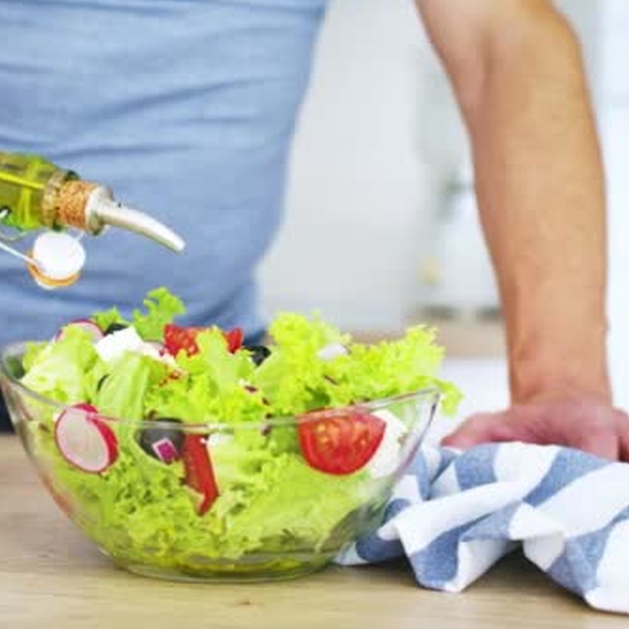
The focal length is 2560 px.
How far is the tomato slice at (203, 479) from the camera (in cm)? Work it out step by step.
Opposite edges: (190, 433), (207, 512)
Physical size ≈ 3.7 cm
Size in the image = √((207 - 190)² + (512 - 433)²) = 81 px
Distance = focal length × physical size / size in the image = 2560 × 3.7 / 81 = 116.9 cm
